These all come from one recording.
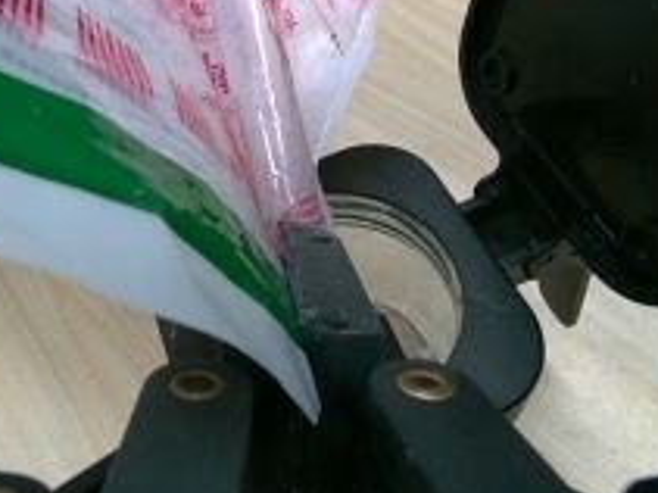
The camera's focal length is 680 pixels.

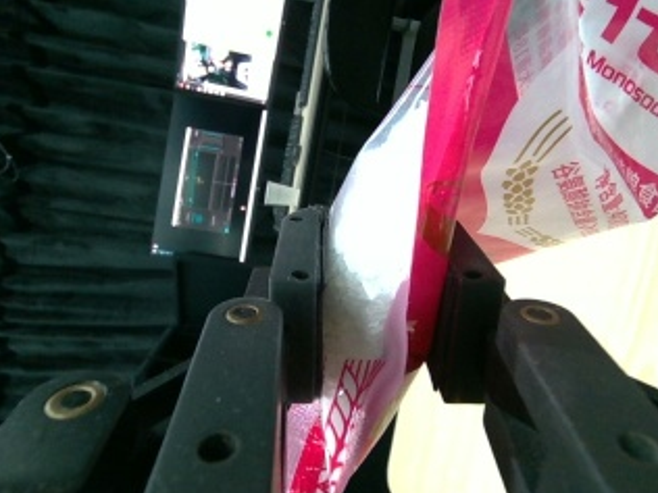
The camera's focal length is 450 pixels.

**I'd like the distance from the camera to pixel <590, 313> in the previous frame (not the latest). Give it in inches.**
Approx. 9.3 inches

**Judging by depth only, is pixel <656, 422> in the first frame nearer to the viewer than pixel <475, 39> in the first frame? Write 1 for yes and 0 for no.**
0

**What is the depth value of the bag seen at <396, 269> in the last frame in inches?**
Approx. 3.2 inches

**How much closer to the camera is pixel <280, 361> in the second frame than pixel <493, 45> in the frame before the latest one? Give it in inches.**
3.5 inches

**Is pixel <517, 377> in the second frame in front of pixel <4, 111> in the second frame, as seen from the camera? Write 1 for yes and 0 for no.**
1

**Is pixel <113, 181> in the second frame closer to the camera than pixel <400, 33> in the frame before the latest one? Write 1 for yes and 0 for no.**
0

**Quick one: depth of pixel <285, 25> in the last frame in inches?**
Approx. 73.0 inches

